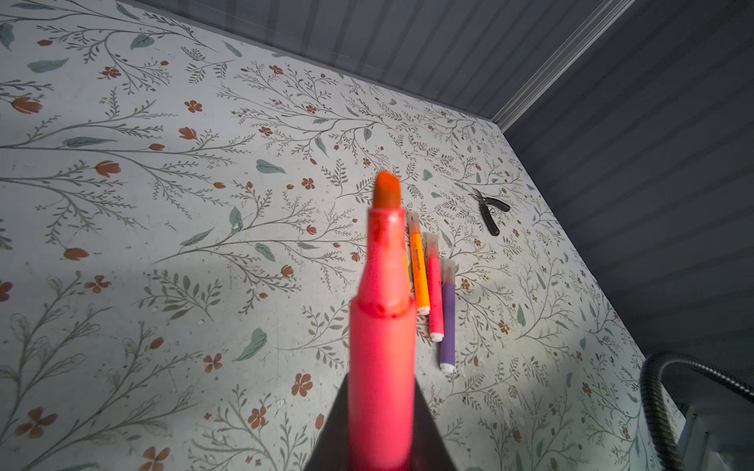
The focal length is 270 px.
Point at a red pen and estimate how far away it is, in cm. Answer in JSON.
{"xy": [383, 306], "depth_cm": 5.3}
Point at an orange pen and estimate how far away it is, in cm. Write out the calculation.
Pixel: (414, 229)
Endpoints: (412, 211), (424, 314)
Size in pixels = √((424 − 412)² + (314 − 211)²) = 104 px
Physical size ≈ 13.1 cm
Depth = focal length × physical size ÷ size in pixels = 270 × 13.1 ÷ 104 = 34.0 cm
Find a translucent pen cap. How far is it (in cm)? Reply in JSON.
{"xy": [446, 263], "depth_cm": 35.6}
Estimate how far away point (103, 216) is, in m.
0.203
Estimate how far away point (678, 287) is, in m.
0.517
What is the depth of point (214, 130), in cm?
28.8
